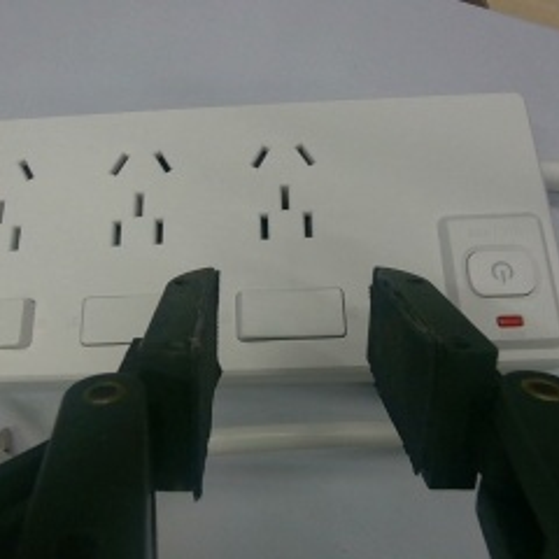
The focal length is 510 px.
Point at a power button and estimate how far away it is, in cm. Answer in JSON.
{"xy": [497, 271], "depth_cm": 13.7}
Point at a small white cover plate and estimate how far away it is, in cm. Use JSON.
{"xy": [292, 313], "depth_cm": 13.9}
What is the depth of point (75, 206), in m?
0.155
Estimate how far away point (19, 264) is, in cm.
15.0
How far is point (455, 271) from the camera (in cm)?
13.8
